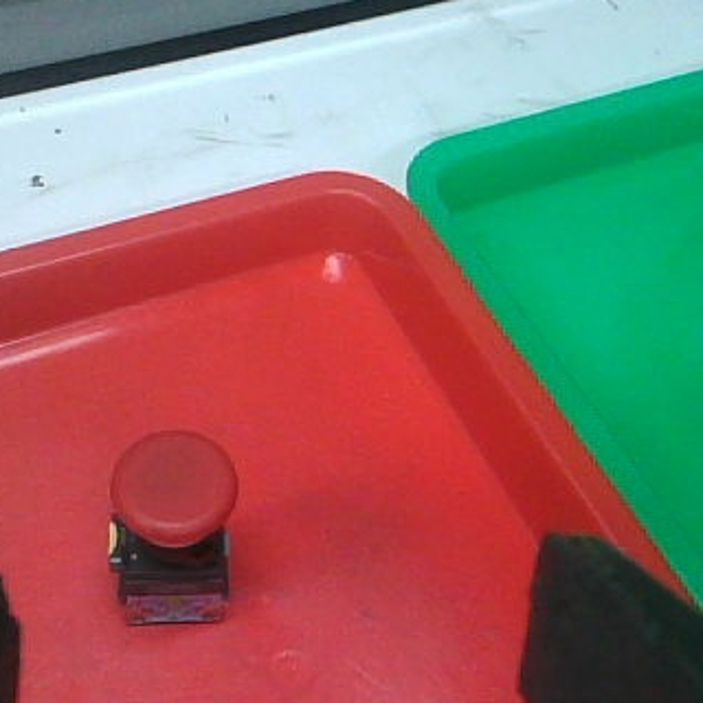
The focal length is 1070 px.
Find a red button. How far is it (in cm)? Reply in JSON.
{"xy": [174, 482], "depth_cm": 32.3}
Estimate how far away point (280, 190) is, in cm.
47.0
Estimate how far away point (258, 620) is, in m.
0.38
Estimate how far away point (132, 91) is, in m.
0.55
